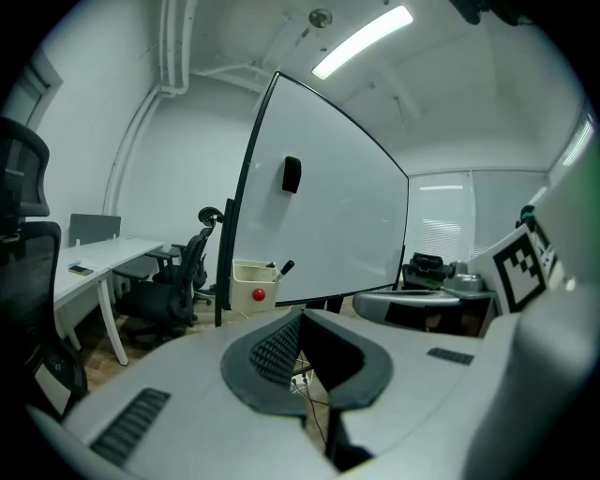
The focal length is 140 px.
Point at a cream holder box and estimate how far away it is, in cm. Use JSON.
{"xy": [252, 282], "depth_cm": 31.7}
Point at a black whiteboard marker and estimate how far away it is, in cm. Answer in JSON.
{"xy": [284, 268], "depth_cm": 35.8}
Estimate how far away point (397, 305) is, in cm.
10.1
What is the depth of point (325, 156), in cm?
50.8
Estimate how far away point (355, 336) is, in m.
0.061
